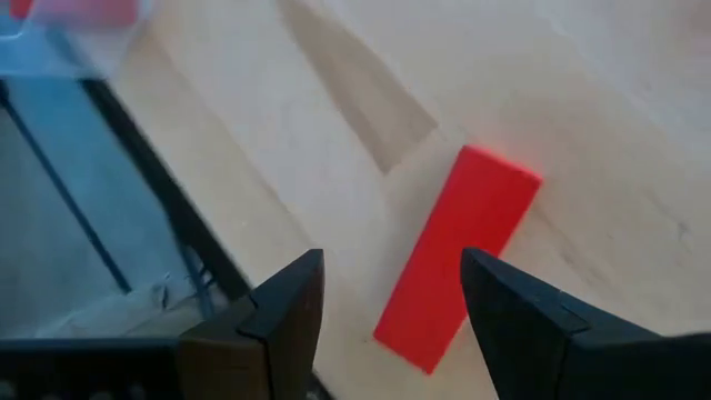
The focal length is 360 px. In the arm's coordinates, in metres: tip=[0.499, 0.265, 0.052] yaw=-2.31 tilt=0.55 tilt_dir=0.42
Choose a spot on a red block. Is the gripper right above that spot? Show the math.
Red block: at (490, 189)
Spot straight below the gripper: (431, 238)
Error right in the image ≈ 0.020 m
Error up in the image ≈ 0.020 m
Image right, in the arm's axes = (cos(yaw), sin(yaw)) = (cos(-2.31), sin(-2.31)) = (-0.674, -0.739)
Image up, in the arm's axes = (-sin(yaw), cos(yaw)) = (0.739, -0.674)
Move = error right × image right + error up × image up = 0.020 × (-0.674, -0.739) + 0.020 × (0.739, -0.674) = (0.001, -0.028) m
New position = tip + move = (0.499, 0.265) + (0.001, -0.028) = (0.500, 0.237) m
Length of the move = √(0.001² + (-0.028)²) = 0.028 m
Lined up (within 0.02 m)? 0.028 ≥ 0.02, so no
